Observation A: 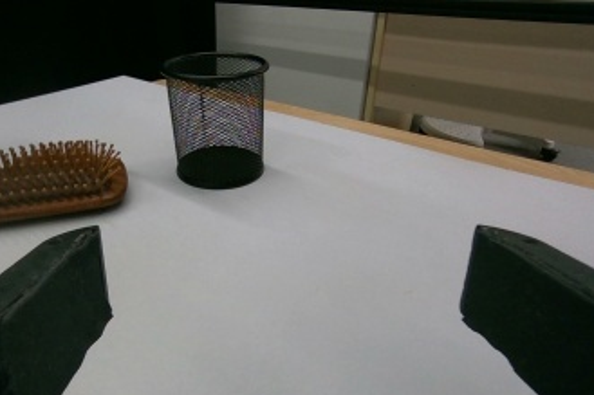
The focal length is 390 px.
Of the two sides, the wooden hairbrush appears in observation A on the left.
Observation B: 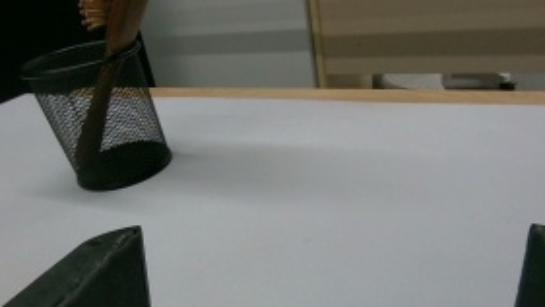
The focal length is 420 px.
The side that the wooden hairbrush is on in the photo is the left.
